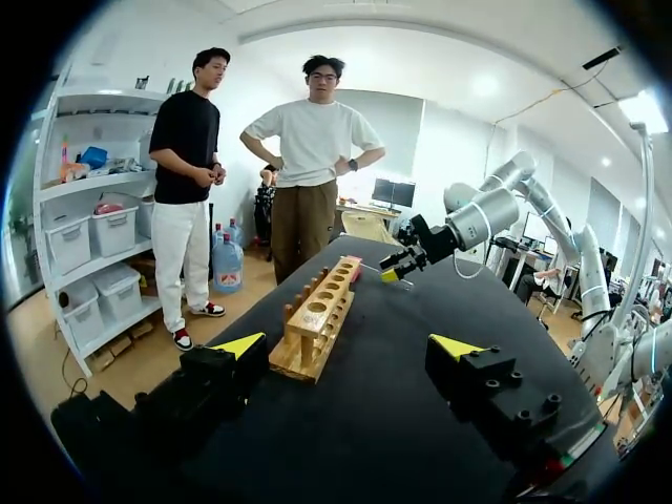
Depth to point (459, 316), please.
~43.9 centimeters.
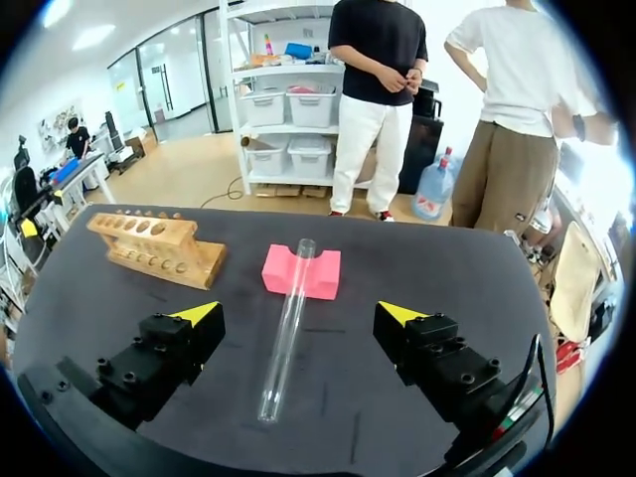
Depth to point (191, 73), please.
~252.7 centimeters.
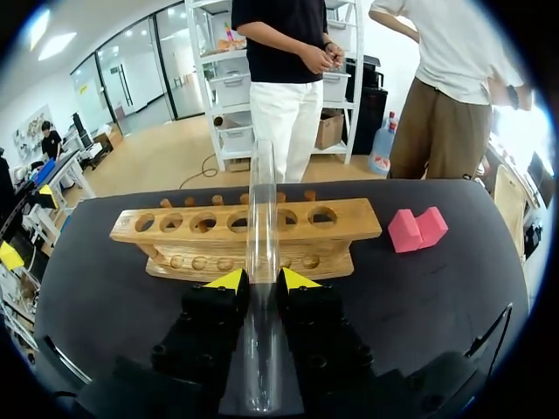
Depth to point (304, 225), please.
~12.7 centimeters.
